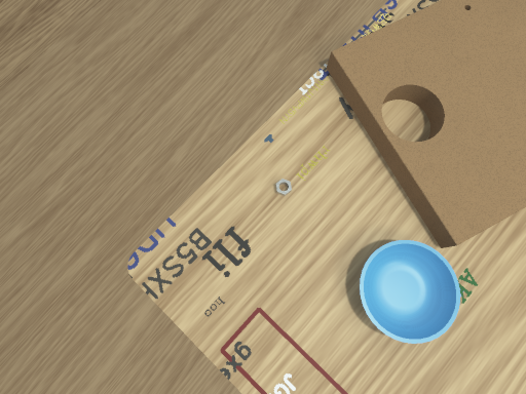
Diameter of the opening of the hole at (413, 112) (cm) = 5.4
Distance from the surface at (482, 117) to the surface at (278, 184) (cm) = 18.4
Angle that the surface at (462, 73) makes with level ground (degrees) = 0
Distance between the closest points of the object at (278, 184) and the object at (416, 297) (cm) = 8.5
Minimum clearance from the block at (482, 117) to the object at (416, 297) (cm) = 1.3
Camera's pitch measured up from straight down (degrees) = 13
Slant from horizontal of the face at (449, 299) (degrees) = 62
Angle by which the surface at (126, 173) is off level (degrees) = 0
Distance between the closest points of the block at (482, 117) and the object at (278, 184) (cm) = 8.8
